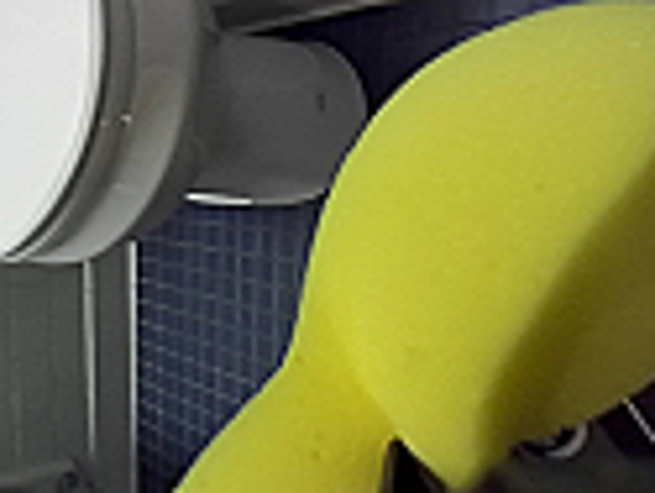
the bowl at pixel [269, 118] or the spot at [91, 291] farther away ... the spot at [91, 291]
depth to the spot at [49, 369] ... 105.5 cm
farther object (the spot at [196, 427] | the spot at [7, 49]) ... the spot at [196, 427]
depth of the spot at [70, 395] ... 109.7 cm
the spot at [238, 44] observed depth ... 58.7 cm
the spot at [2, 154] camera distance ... 41.3 cm
